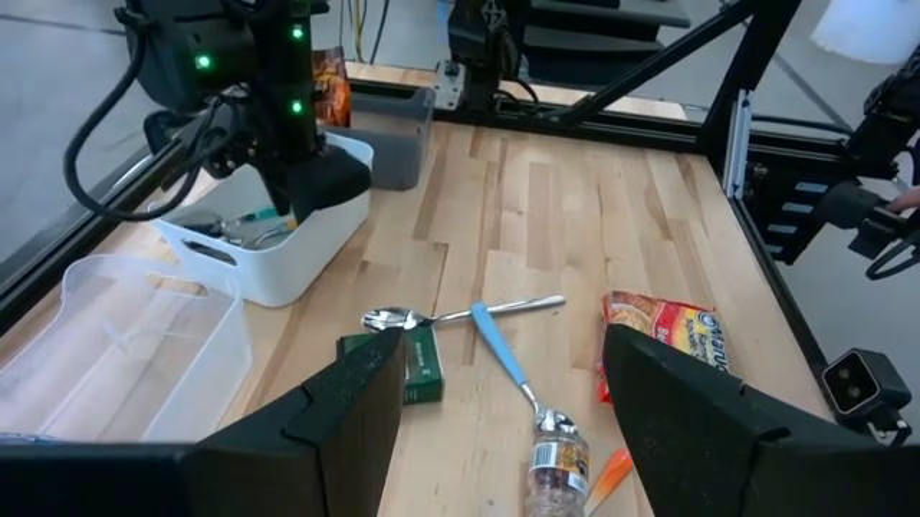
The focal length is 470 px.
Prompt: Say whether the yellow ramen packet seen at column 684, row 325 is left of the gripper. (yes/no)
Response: No

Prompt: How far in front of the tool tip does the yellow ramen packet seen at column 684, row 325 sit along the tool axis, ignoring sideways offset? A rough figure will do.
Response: Roughly 28 centimeters

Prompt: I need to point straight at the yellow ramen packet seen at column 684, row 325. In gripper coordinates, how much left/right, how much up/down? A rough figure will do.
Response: 19 centimeters to the right and 14 centimeters down

